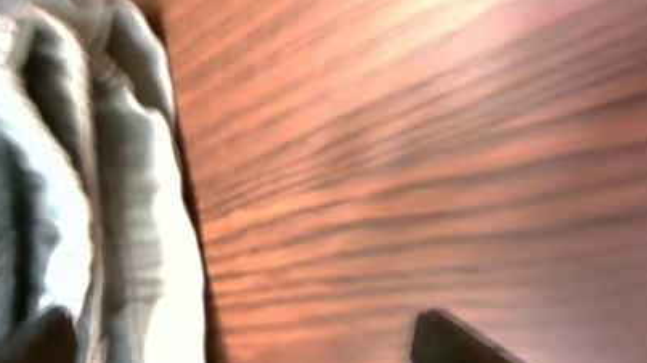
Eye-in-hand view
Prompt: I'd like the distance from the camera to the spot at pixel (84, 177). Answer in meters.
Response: The depth is 0.167m.

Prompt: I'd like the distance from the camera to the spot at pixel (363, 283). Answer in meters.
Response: The depth is 0.176m.

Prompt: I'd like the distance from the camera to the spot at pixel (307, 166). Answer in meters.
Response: The depth is 0.171m.

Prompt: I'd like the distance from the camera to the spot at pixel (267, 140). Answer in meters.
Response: The depth is 0.173m.

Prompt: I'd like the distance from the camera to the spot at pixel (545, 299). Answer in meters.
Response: The depth is 0.157m.

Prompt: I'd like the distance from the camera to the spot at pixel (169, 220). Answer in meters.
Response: The depth is 0.194m.

